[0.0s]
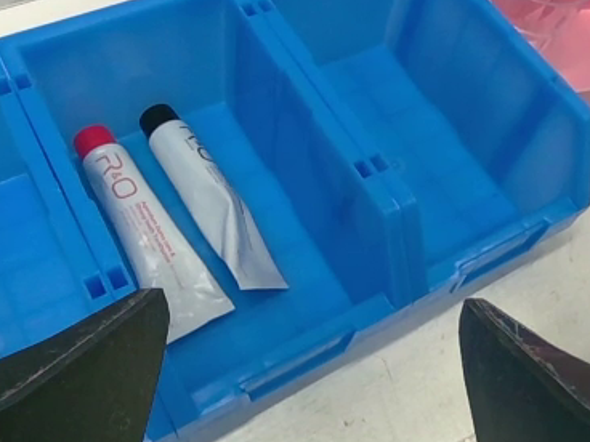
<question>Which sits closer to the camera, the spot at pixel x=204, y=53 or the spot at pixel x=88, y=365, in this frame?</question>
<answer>the spot at pixel x=88, y=365</answer>
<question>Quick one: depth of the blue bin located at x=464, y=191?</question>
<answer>0.476 metres</answer>
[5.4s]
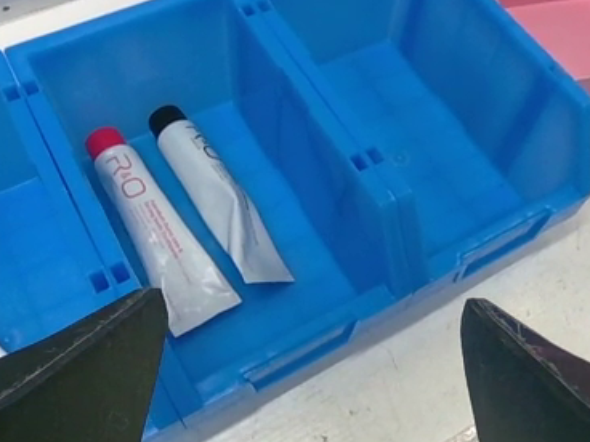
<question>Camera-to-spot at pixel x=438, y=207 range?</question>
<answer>0.467 metres</answer>
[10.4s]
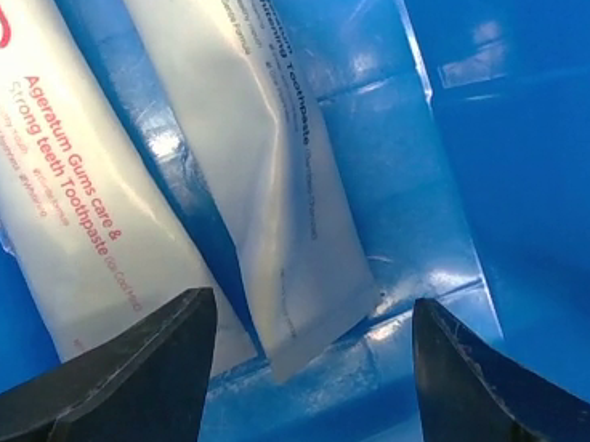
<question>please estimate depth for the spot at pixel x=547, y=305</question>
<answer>0.163 metres</answer>
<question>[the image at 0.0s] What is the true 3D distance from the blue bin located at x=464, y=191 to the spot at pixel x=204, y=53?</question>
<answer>0.215 metres</answer>
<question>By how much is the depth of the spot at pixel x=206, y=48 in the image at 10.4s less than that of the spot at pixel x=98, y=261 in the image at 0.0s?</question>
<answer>0.159 metres</answer>
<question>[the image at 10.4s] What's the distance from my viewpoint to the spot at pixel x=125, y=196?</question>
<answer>0.152 metres</answer>
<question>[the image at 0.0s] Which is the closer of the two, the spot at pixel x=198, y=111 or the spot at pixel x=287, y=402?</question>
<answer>the spot at pixel x=287, y=402</answer>
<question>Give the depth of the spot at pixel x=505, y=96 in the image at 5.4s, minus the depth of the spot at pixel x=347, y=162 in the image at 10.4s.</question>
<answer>0.261 metres</answer>
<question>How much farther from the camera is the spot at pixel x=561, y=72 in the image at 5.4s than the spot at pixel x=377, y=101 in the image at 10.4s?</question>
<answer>0.217 metres</answer>
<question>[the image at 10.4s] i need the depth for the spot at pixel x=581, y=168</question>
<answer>0.120 metres</answer>
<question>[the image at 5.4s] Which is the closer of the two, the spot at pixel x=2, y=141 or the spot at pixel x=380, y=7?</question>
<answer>the spot at pixel x=2, y=141</answer>
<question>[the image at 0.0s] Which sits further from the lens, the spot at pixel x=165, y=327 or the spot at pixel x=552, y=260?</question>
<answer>the spot at pixel x=552, y=260</answer>
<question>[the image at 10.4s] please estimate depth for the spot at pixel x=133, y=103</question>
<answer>0.165 metres</answer>
